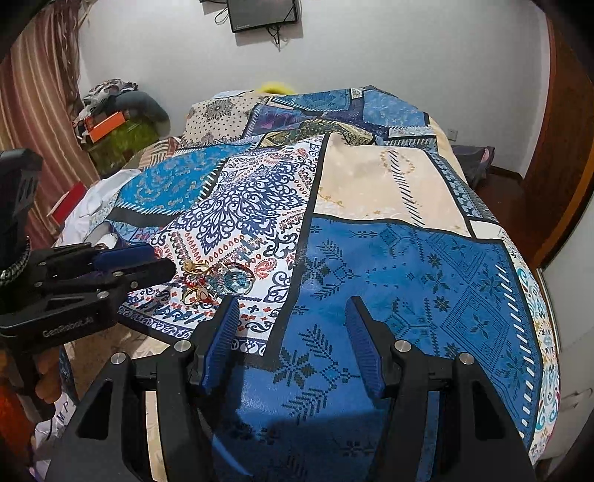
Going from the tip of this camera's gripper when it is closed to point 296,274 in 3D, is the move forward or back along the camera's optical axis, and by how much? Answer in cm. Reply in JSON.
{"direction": "forward", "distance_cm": 3.0}

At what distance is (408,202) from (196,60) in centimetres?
167.5

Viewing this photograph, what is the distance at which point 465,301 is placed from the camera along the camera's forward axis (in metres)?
0.130

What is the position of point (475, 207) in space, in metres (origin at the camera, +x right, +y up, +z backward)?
(0.225, 0.046, -0.208)

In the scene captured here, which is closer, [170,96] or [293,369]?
[293,369]

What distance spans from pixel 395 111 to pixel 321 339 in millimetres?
699

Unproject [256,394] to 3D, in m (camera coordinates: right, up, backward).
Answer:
(-0.015, -0.068, -0.088)

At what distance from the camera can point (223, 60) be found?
1092 mm

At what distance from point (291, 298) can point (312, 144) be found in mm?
219

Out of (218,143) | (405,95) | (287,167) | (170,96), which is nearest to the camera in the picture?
(287,167)

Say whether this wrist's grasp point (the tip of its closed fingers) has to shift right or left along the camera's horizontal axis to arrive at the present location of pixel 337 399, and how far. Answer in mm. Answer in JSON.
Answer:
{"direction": "right", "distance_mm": 21}

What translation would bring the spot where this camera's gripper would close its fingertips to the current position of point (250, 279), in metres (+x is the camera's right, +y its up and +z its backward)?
(-0.029, 0.013, -0.033)

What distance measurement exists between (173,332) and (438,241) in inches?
8.48

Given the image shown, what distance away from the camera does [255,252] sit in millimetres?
177

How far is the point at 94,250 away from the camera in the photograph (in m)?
0.143

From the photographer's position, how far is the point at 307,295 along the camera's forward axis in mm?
145

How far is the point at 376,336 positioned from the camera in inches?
3.18

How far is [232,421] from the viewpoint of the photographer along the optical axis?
78mm

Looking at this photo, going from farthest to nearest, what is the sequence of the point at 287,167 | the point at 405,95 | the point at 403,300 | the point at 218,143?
the point at 405,95 → the point at 218,143 → the point at 287,167 → the point at 403,300

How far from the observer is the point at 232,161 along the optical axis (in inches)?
13.44

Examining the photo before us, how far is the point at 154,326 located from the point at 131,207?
28.2cm

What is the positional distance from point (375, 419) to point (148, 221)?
352 millimetres

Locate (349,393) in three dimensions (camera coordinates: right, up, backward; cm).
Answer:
(2.8, -6.9, -8.9)

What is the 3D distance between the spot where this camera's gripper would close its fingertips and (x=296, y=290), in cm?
2.2

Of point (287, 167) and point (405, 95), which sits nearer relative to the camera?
point (287, 167)

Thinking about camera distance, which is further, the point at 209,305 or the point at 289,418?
the point at 209,305

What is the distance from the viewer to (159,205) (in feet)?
1.047
